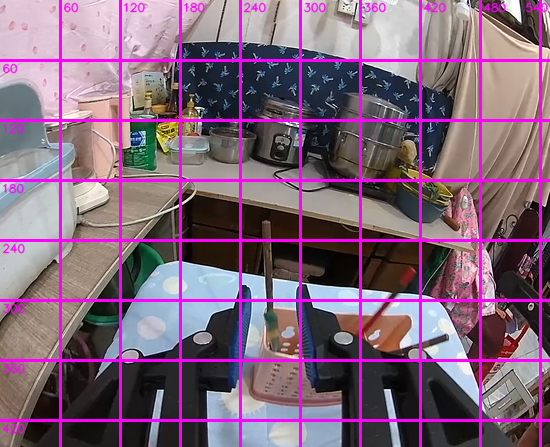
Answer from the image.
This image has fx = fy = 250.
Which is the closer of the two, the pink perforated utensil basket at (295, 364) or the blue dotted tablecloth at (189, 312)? That would be the pink perforated utensil basket.
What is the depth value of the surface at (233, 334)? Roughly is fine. It's 83mm away.
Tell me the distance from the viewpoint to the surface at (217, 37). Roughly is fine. 985mm.
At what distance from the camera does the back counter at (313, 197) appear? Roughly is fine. The back counter at (313, 197) sits about 793mm away.
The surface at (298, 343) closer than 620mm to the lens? Yes
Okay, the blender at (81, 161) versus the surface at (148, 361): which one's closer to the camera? The surface at (148, 361) is closest.
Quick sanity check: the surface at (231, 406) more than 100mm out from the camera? Yes
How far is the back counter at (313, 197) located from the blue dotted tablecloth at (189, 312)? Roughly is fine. The distance is about 548mm.
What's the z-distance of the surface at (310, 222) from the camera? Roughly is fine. Depth: 823mm.
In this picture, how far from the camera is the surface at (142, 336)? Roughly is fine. It's about 316mm away.
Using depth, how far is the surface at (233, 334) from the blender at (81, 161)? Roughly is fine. It comes to 643mm.
